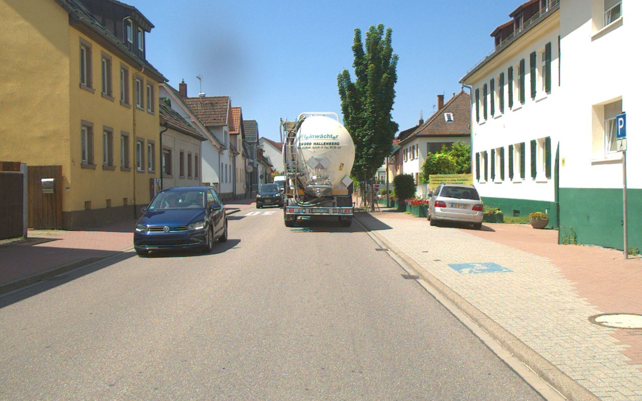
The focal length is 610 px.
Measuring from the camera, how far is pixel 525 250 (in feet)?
43.4

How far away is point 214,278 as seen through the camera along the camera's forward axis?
1028cm

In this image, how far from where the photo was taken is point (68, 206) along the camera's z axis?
20.4 meters

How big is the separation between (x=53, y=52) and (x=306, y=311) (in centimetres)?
1655

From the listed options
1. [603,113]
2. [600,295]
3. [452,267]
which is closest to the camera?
[600,295]

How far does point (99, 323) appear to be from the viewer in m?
7.11

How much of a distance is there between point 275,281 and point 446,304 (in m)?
3.00

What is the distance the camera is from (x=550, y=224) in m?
23.1

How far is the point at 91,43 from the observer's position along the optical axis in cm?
2222

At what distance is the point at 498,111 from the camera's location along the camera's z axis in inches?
1260

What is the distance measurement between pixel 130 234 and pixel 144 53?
13.4 m

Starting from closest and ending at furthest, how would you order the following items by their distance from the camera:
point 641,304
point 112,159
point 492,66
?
point 641,304
point 112,159
point 492,66

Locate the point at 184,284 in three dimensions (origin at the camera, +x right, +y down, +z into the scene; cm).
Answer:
(-221, 130, 983)

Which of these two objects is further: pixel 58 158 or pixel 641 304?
pixel 58 158

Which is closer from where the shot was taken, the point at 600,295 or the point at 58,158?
the point at 600,295

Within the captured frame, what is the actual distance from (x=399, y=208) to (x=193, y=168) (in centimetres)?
1479

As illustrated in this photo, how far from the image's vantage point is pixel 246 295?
8720mm

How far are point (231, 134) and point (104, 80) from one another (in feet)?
120

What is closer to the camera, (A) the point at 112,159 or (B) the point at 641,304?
(B) the point at 641,304

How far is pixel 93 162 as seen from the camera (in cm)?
2234

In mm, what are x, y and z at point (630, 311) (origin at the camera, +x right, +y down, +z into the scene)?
(3547, 1208, 6906)

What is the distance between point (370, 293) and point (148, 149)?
75.2ft

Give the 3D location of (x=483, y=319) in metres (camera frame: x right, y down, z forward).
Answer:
(1.88, 1.31, 6.99)
